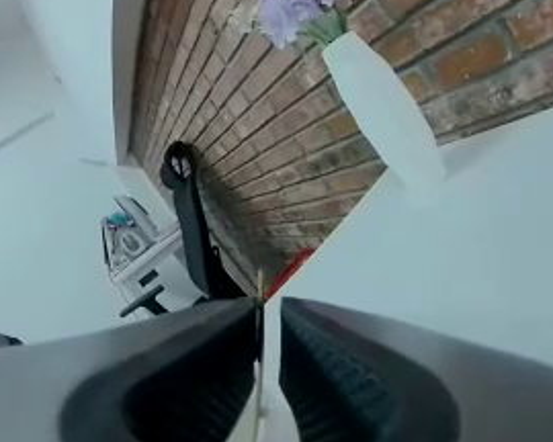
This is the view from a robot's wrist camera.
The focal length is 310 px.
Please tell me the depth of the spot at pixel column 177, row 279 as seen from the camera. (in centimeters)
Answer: 222.3 cm
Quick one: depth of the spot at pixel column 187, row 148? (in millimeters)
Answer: 1245 mm
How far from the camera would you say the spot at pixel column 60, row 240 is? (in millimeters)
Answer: 2176 mm
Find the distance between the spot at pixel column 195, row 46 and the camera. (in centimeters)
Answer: 75.0 cm
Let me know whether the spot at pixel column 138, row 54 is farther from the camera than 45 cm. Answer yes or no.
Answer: yes
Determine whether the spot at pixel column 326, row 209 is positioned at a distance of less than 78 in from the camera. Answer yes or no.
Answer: yes
